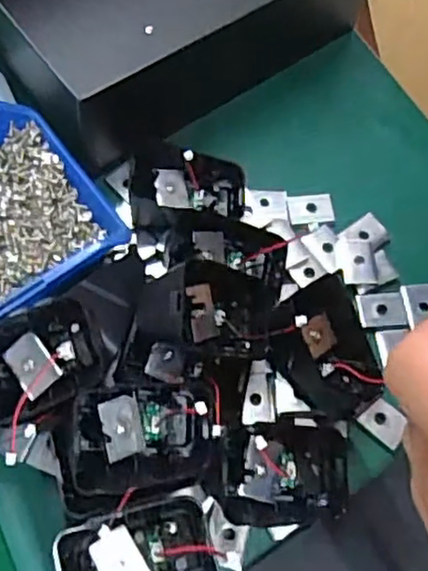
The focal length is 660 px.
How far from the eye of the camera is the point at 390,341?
0.39 metres

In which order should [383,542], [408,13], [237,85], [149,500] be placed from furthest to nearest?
[408,13], [237,85], [383,542], [149,500]

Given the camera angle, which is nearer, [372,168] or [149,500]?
[149,500]

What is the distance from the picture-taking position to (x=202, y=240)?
1.207ft

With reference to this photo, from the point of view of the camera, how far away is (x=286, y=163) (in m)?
0.42

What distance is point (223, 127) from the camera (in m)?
0.43

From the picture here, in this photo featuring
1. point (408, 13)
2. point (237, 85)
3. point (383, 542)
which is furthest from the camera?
point (408, 13)

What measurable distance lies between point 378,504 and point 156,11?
13.74 inches

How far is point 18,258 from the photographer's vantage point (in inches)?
13.63

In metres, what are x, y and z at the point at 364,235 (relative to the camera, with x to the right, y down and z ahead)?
(0.090, -0.032, 0.406)

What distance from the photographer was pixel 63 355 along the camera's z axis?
307 millimetres

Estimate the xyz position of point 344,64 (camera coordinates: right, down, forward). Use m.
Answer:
(0.095, -0.161, 0.473)

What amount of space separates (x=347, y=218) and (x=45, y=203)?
0.18 metres

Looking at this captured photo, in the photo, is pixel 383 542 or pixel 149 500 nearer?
pixel 149 500

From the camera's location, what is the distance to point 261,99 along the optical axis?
0.44 meters

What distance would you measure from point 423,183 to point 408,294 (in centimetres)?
8.2

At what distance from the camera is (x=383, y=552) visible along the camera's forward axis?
1.133 feet

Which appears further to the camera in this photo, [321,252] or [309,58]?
[309,58]

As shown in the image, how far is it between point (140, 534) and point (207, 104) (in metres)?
0.28

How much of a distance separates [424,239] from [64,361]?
9.12 inches

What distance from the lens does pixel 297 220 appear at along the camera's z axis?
1.337 ft

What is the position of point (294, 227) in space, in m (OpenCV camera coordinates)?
(0.048, -0.037, 0.407)

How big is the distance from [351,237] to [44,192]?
185mm
